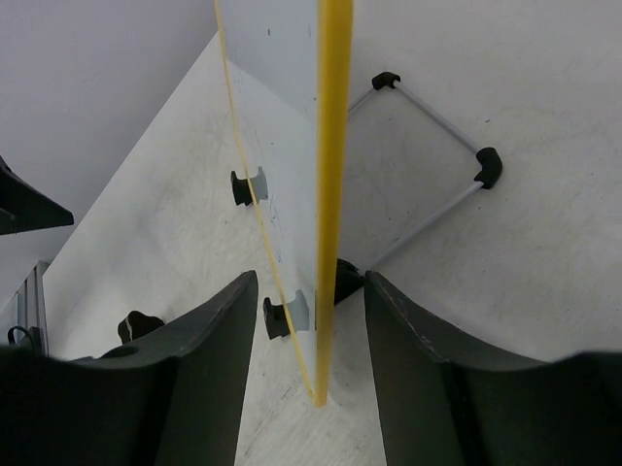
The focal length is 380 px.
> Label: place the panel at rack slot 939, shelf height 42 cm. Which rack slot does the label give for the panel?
Rack slot 939
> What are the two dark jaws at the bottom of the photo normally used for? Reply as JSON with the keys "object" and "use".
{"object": "gripper jaws", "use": "grasping and holding things"}
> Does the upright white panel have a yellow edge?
Yes, the upright white panel has a yellow edge.
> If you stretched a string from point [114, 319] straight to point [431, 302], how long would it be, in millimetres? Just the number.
373
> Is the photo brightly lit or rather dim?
The photo is rather dim, with muted grey tones.
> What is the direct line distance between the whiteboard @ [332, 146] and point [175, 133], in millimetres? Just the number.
565
